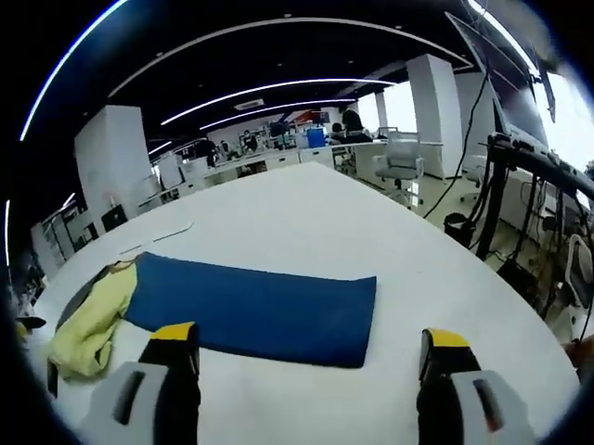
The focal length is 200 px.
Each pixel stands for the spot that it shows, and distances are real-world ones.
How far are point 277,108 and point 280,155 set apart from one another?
457.6 centimetres

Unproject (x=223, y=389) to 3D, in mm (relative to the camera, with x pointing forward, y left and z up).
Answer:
(100, 61, -110)

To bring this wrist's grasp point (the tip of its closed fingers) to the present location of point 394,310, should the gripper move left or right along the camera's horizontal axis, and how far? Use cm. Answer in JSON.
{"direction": "right", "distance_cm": 6.1}

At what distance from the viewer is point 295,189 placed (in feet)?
1.72

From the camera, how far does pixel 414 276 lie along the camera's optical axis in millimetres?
169

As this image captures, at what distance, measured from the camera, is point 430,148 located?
287.4 cm

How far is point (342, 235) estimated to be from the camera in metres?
0.26

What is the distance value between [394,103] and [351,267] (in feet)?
18.74

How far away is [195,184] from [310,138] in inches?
60.98

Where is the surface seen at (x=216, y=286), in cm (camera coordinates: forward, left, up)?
(20.5, 10.5, -5.7)

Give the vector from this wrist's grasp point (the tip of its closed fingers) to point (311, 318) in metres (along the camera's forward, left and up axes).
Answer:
(0.022, 0.008, -0.010)

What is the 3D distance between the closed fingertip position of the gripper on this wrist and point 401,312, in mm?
66

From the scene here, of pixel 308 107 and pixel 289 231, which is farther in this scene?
pixel 308 107

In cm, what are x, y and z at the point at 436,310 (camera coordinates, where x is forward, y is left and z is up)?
(12.9, -10.7, -6.0)

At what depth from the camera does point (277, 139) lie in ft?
17.45

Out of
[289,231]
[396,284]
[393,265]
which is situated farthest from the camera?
[289,231]

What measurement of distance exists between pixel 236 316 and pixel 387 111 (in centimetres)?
605.7

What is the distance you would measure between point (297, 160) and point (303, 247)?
2.12m

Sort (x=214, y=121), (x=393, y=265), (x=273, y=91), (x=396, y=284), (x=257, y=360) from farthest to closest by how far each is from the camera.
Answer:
(x=214, y=121) → (x=273, y=91) → (x=393, y=265) → (x=396, y=284) → (x=257, y=360)

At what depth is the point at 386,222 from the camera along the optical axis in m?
0.27

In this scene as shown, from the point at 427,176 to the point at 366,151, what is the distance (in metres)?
1.71

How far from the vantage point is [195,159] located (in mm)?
1997

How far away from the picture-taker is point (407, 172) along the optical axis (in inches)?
78.82

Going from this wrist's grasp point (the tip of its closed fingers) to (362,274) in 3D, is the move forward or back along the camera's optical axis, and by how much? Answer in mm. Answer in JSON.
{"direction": "forward", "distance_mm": 62}

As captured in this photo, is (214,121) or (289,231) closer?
(289,231)

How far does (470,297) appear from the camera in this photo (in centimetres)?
12.6

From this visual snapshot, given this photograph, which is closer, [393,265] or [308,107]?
[393,265]
